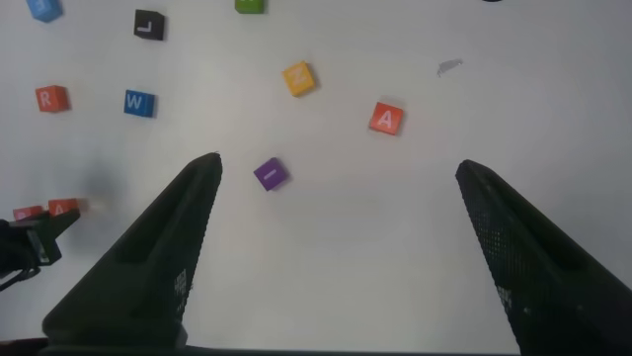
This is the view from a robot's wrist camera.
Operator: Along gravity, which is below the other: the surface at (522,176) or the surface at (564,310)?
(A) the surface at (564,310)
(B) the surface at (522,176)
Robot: B
